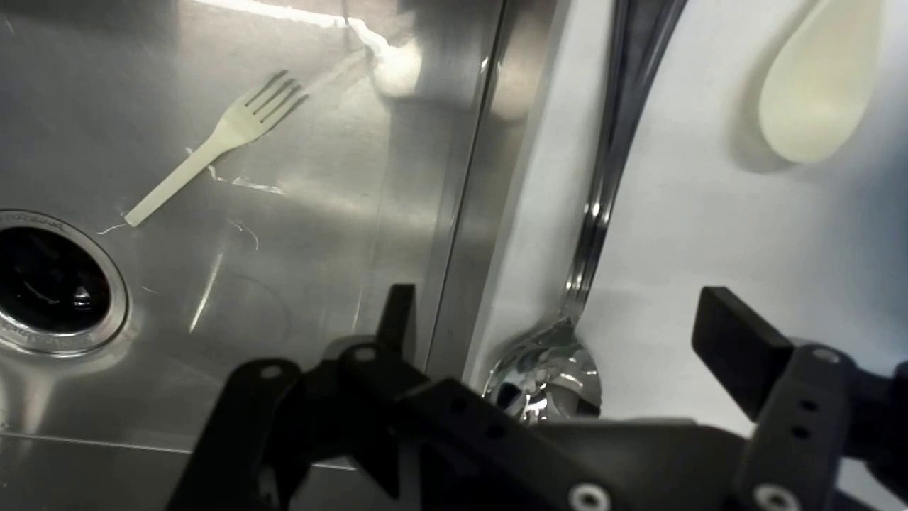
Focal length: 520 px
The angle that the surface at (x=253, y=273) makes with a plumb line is 89 degrees.
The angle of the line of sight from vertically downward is 26 degrees.
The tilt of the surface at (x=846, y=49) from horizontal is 9 degrees.
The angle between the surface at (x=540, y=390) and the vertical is 84 degrees.
